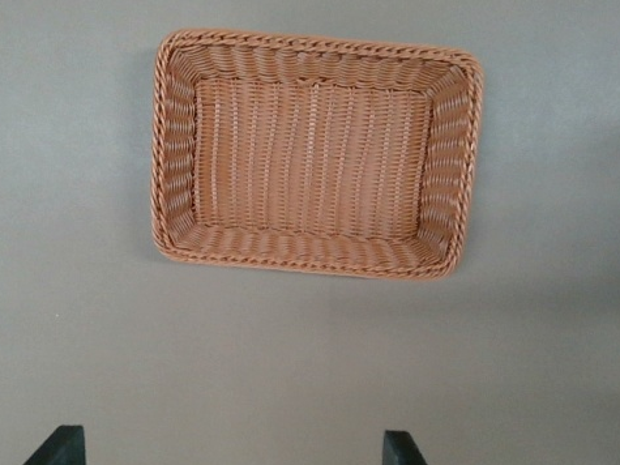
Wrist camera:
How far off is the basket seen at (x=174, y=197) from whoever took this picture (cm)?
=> 57.4
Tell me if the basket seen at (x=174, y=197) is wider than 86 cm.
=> no
